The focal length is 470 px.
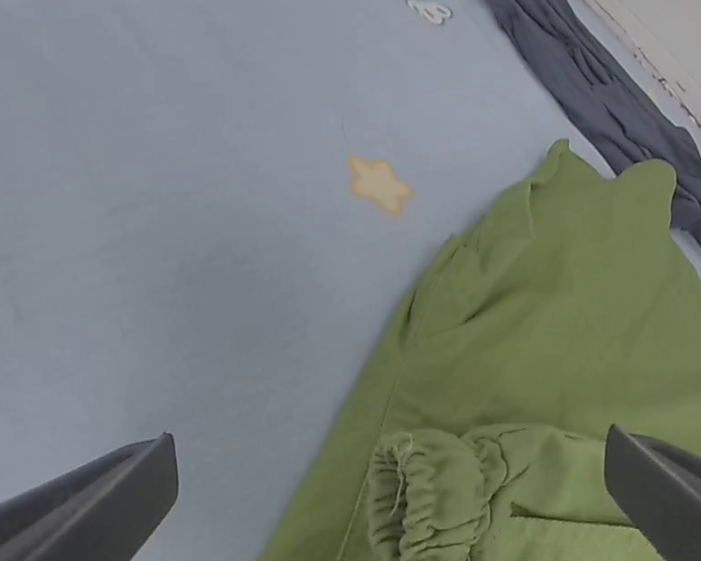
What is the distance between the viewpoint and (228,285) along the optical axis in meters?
0.180

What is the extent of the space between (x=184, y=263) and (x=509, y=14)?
436mm

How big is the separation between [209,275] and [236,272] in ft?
0.036

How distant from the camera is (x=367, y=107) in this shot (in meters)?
0.266

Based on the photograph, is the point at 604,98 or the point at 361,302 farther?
the point at 604,98

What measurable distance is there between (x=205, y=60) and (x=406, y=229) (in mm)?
139

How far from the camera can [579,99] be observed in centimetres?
40.0

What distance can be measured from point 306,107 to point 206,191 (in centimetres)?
8.5

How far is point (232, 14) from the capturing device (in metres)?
0.252

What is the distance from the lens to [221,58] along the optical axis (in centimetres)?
23.2

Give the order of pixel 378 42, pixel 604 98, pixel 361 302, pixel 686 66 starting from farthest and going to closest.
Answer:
pixel 686 66 > pixel 604 98 > pixel 378 42 > pixel 361 302

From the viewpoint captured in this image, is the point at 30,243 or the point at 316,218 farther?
the point at 316,218

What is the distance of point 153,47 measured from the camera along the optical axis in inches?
8.43

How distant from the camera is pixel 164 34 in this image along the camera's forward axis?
0.222m

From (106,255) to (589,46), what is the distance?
0.611 metres

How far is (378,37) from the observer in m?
0.309

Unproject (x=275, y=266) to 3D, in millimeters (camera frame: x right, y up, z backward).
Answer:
(-31, 5, -192)

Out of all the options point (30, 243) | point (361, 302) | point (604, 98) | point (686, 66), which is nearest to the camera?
point (30, 243)

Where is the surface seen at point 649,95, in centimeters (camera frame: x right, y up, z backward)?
(44.0, 26.3, -57.1)

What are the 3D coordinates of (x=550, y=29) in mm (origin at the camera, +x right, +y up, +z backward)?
(236, 294, -474)

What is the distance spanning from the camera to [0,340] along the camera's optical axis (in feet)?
0.439

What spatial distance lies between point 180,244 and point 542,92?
0.363m

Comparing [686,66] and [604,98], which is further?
[686,66]
